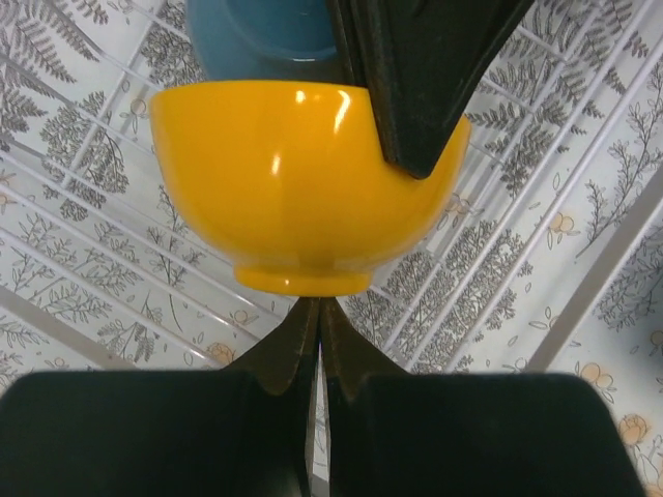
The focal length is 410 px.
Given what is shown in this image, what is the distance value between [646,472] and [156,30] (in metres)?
0.390

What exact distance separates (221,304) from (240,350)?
0.030 m

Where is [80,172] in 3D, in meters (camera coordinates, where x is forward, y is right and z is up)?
(0.238, -0.144, 0.047)

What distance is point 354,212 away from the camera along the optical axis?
0.107 meters

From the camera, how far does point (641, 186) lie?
22.7 cm

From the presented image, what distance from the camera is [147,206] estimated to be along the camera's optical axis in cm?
23.9

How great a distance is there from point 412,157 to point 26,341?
0.269 meters

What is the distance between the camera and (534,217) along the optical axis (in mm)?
231

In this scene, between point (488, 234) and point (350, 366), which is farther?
point (488, 234)

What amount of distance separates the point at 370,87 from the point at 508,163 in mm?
163

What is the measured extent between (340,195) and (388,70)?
0.031 m

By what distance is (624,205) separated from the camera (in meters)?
0.228

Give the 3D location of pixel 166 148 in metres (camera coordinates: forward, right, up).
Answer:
(0.119, -0.046, 0.030)

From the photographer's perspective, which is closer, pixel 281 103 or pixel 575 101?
pixel 281 103

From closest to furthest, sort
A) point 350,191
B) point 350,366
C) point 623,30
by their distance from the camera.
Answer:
1. point 350,366
2. point 350,191
3. point 623,30

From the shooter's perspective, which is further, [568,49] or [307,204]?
[568,49]

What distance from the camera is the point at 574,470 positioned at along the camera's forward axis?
0.029 metres

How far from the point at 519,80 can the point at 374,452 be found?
245mm

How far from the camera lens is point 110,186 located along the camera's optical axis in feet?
0.783

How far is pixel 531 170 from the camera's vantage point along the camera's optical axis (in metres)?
0.228

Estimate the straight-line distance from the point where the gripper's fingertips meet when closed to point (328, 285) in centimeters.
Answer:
2.1

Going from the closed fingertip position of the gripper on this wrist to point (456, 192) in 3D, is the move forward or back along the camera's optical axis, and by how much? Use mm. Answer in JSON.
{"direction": "forward", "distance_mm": 82}

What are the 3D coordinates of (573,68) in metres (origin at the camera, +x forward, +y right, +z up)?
(0.221, 0.138, 0.101)

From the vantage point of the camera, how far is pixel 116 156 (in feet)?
0.776

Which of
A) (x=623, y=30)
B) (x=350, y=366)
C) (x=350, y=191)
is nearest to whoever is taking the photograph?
(x=350, y=366)

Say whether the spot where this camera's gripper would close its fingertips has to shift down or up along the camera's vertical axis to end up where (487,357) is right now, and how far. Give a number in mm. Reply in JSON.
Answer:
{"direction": "down", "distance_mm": 45}

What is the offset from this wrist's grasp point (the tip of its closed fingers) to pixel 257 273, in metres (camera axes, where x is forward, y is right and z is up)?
(-0.018, -0.020, 0.011)
